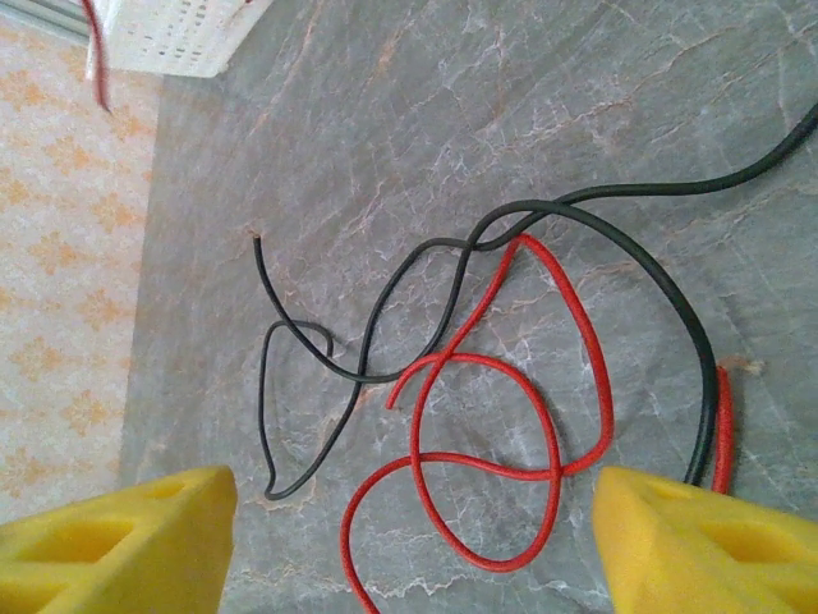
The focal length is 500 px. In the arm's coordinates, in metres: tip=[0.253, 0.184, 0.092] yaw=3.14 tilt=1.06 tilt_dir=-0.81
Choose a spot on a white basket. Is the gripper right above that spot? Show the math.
White basket: at (171, 37)
Spot straight below the gripper: (628, 465)
Offset right in the picture ≈ -0.312 m
Offset up in the picture ≈ 0.315 m
Picture right, in the arm's axes = (cos(yaw), sin(yaw)) = (cos(3.14), sin(3.14)) = (-1.000, 0.002)
Picture up, in the arm's axes = (-sin(yaw), cos(yaw)) = (-0.002, -1.000)
Move = offset right × picture right + offset up × picture up = -0.312 × (-1.000, 0.002) + 0.315 × (-0.002, -1.000) = (0.311, -0.316) m
Target = tip + move = (0.253, 0.184) + (0.311, -0.316) = (0.564, -0.132) m
Distance to move = √(0.311² + (-0.316)²) = 0.443 m
Lined up (within 0.02 m)? 0.443 ≥ 0.02, so no
